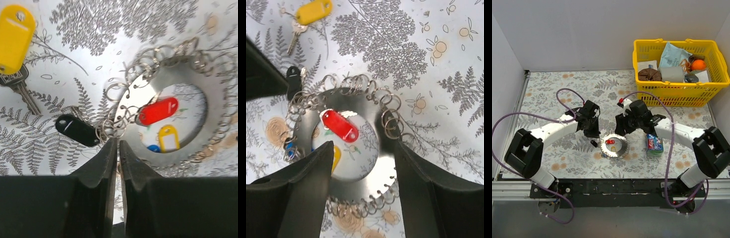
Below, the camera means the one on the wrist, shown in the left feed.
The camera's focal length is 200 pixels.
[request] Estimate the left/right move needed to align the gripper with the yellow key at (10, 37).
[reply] left 7.4 centimeters
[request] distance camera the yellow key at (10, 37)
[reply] approximately 13.3 centimeters
